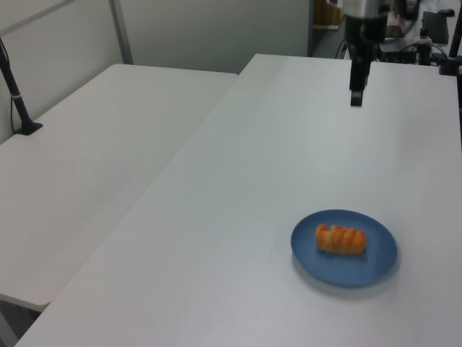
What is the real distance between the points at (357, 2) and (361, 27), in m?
0.047
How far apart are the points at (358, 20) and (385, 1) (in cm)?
6.2
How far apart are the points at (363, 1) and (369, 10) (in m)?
0.018
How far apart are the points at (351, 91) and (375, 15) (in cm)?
14.6
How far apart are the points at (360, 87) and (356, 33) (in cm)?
9.7
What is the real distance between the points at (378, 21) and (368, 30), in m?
0.024
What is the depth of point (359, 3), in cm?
75.9
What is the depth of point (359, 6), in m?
0.762
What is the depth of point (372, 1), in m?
0.751
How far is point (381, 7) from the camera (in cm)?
75.9
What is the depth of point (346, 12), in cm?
79.0
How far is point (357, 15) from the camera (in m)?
0.773
